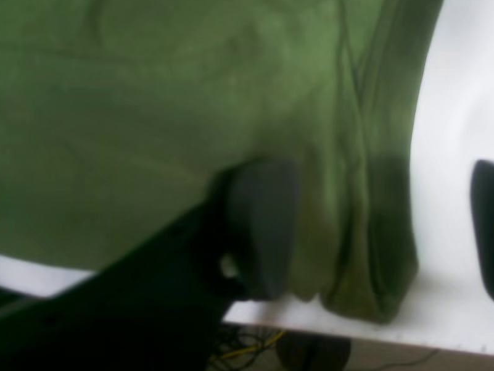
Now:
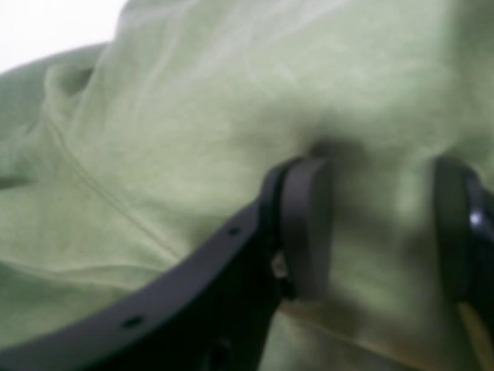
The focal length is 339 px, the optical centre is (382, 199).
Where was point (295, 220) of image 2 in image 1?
moved
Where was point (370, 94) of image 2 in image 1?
out of view
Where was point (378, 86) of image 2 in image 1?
out of view
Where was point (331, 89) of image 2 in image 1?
out of view
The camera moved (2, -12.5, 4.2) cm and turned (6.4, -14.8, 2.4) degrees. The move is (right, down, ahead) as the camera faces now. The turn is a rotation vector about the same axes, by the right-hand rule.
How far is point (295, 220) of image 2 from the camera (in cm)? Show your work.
Match in image 1: it moved, so can't triangulate
Depth by eye: about 8.5 cm
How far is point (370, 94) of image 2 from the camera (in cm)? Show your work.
Match in image 1: out of view, so can't triangulate
Depth by eye: about 10.6 cm
